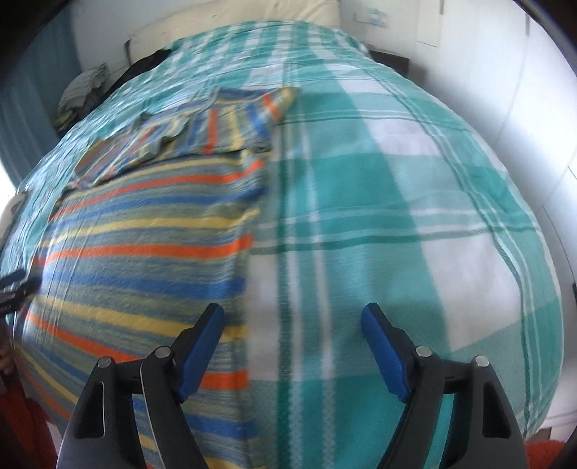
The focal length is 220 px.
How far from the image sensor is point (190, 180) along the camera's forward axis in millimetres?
182

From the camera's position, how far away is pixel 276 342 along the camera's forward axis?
109 millimetres

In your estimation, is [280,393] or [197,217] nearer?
[280,393]

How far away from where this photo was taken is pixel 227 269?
13.2cm

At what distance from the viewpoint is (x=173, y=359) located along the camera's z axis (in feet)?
0.212

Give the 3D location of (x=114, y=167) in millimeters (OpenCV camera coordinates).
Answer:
(-238, -107, 215)

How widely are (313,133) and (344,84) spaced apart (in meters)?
0.182

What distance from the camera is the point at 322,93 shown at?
10.76 inches

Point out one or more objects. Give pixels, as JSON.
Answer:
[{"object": "white wall", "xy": [468, 72]}, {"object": "cream pillow", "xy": [230, 18]}]

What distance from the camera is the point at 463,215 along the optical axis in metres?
0.142

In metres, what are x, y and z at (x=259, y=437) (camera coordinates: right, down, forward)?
(-0.016, 0.094, 0.079)

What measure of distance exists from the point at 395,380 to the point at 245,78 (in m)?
0.516

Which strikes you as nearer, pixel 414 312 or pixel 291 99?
pixel 414 312

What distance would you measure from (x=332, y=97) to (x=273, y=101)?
8.9 centimetres

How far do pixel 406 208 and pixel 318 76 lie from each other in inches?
13.84

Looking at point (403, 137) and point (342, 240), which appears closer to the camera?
point (342, 240)

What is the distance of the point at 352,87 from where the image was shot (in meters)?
0.282

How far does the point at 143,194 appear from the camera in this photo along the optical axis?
17.8cm
